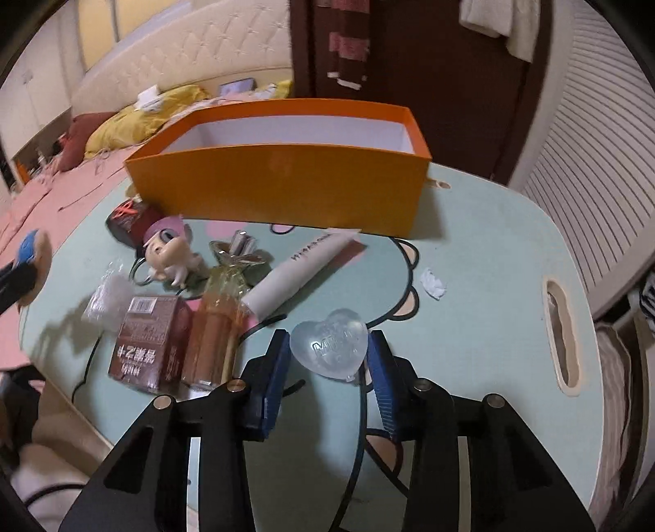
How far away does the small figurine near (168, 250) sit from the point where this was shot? Close to 5.2 in.
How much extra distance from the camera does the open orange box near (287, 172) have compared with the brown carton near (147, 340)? 1.6 in.
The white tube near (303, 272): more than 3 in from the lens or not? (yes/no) Yes
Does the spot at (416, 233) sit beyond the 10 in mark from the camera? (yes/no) No
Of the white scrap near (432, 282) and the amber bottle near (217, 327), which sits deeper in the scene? The white scrap, it's more distant.
